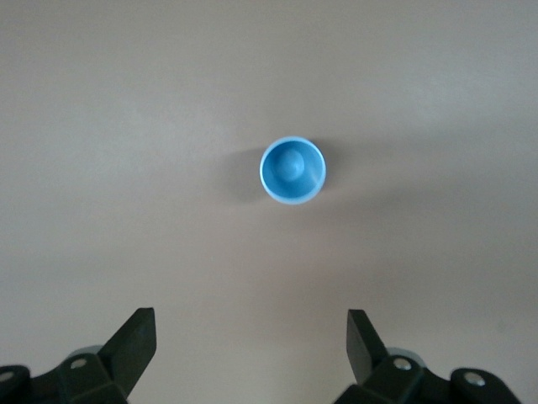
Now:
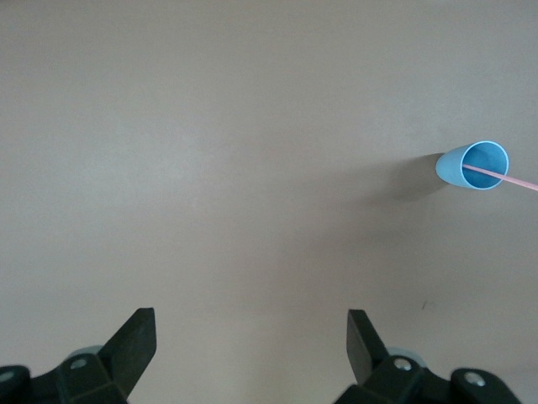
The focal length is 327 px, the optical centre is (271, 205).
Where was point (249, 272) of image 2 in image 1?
[297, 291]
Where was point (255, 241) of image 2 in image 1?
[305, 256]
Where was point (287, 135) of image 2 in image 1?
[349, 125]
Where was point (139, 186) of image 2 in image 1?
[163, 190]
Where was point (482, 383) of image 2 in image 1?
on the gripper
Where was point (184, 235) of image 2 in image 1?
[219, 249]
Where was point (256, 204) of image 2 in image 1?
[309, 211]
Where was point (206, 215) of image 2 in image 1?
[246, 226]
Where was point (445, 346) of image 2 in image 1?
[523, 373]
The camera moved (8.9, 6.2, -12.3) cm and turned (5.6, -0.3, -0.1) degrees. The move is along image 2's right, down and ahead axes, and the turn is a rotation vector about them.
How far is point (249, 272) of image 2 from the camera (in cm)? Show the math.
In image 1: (297, 291)
Lens distortion: small
Without the rotation = (297, 291) rotated by (-5.6, 0.3, 0.1) degrees = (299, 326)
Disparity in y = 326 − 272 = 54 px
Pixels from centre = 326 − 205 = 121 px
Depth = (focal length × move down − pixels from centre × move ahead) ÷ disparity = (327 × 6.2 − 121 × (-12.3)) ÷ 54 = (2027.4 − (-1488.3)) ÷ 54 = 3515.7 ÷ 54 = 65.1 cm
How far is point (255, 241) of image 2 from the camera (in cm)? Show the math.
In image 1: (305, 256)
Lens distortion: small
Without the rotation = (305, 256) rotated by (-5.6, 0.3, 0.1) degrees = (307, 289)
Disparity in x = 307 − 255 = 52 px
Pixels from centre = 307 − 271 = 36 px
Depth = (focal length × move right − pixels from centre × move ahead) ÷ disparity = (327 × 8.9 − 36 × (-12.3)) ÷ 52 = (2910.3 − (-442.8)) ÷ 52 = 3353.1 ÷ 52 = 64.5 cm
